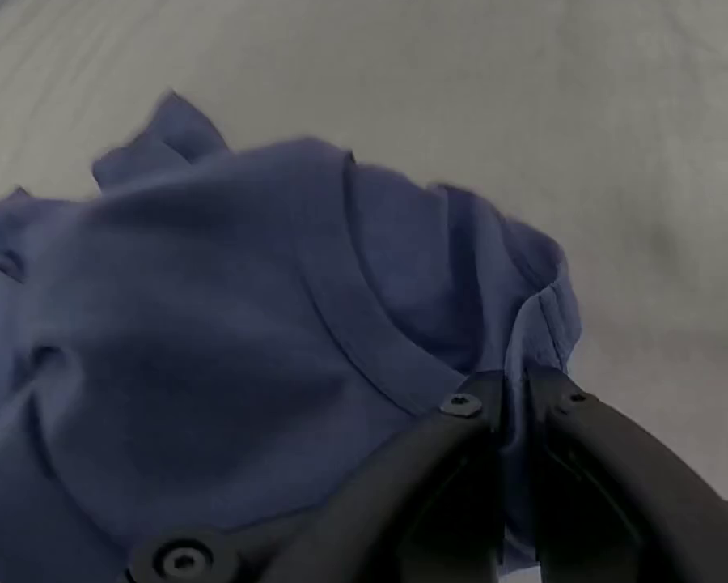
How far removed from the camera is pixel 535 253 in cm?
15.2

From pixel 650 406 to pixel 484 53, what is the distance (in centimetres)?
18.7

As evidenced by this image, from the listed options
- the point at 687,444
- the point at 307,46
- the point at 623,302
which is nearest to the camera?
the point at 687,444

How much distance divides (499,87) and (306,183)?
0.103 metres

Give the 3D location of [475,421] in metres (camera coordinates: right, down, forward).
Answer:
(0.020, 0.026, 0.089)

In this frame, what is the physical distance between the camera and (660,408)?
129mm

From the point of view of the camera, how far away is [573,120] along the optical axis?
0.581 feet

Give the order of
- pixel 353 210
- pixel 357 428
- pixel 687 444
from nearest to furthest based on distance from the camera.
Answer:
pixel 687 444 → pixel 357 428 → pixel 353 210

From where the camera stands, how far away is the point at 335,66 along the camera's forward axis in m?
0.244

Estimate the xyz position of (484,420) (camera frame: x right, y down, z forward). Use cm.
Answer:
(2.2, 2.6, 8.9)

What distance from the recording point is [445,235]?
0.172 metres

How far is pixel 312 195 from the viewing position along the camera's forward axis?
0.654 ft

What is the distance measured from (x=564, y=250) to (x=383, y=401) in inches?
3.44

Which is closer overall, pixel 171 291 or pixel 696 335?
pixel 696 335

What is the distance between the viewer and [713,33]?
0.162 meters

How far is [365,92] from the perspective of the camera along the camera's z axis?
0.747 ft

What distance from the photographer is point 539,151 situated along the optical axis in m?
0.178

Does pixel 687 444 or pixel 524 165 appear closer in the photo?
pixel 687 444

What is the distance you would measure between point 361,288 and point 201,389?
0.083m

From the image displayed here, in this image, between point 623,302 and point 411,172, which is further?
point 411,172

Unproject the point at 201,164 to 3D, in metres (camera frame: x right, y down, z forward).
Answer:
(-0.087, -0.059, 0.229)

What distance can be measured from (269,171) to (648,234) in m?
0.165

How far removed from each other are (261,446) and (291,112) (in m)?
0.166
